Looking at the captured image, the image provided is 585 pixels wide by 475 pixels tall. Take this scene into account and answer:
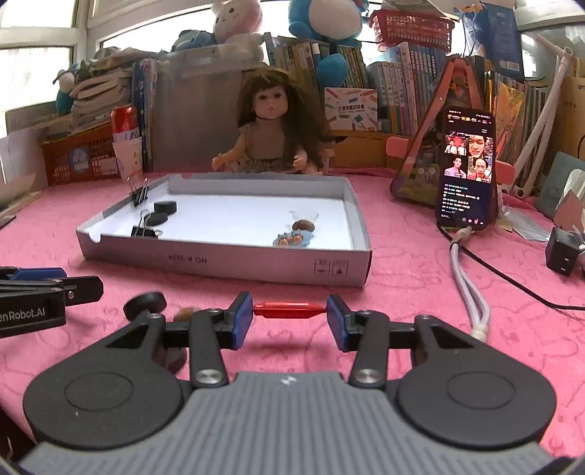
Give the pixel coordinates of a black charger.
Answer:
[561, 252]

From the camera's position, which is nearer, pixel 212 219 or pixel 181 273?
pixel 181 273

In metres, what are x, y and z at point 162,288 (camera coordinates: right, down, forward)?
(-0.109, 0.047, 0.212)

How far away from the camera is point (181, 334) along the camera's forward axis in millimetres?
84

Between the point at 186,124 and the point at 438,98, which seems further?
the point at 186,124

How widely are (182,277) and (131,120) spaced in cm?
48.2

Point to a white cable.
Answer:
[468,288]

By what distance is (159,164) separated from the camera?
0.598m

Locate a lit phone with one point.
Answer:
(466, 168)

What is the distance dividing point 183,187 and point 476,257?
44.0cm

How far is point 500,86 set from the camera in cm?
41.8

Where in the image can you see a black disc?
(145, 302)

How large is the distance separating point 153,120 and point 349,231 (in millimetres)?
556

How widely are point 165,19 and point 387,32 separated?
700 mm

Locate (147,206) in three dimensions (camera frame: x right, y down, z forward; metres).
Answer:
(-0.214, -0.040, 0.368)

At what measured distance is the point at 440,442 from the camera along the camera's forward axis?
33mm

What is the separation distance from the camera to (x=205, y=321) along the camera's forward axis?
8.8cm

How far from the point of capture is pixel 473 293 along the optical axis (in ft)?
0.631

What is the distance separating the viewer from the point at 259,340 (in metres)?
0.170

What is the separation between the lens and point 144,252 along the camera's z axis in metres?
0.225

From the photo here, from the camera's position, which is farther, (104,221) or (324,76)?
(324,76)
